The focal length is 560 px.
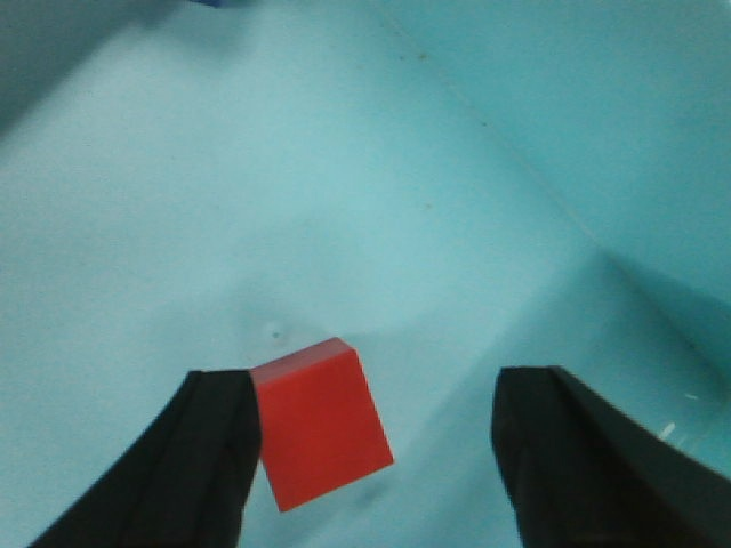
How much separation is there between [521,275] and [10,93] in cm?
18.8

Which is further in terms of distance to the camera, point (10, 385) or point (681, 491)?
point (10, 385)

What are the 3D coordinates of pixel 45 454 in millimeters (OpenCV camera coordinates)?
(-100, 63, 179)

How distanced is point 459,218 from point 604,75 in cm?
7.7

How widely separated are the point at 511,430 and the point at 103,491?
0.06 metres

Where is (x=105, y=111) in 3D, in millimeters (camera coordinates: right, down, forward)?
(-86, -48, 188)

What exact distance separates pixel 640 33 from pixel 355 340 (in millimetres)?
127

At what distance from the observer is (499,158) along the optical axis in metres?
0.21

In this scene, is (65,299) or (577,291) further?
(577,291)

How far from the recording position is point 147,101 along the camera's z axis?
0.19 metres

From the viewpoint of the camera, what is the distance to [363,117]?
0.682 feet

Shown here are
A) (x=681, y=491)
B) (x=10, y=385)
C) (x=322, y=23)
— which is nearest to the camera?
(x=681, y=491)

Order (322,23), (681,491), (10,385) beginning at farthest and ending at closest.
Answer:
(322,23)
(10,385)
(681,491)

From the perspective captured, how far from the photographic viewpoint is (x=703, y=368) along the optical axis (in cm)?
22.9

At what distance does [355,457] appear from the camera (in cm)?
16.4

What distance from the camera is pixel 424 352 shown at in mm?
207

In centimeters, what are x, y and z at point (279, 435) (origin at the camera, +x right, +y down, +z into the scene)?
(-2.4, 5.1, 15.9)

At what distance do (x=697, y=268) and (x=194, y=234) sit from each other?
0.17 metres

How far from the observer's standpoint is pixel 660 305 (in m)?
0.22

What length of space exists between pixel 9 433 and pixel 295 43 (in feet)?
0.52

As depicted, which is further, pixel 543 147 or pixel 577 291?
pixel 577 291

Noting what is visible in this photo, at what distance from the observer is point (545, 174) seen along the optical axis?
20.6 cm

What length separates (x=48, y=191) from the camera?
183 mm
